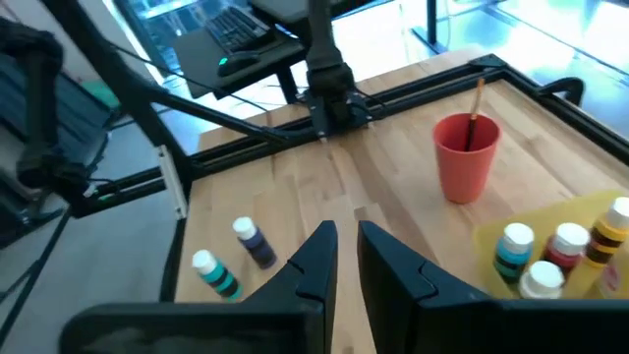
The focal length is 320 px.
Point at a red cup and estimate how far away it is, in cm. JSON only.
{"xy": [464, 165], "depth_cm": 43.0}
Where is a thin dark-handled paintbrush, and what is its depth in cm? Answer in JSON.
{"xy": [473, 127], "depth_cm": 45.8}
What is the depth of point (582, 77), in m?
1.953
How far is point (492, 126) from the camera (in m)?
0.431
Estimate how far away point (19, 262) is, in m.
2.005
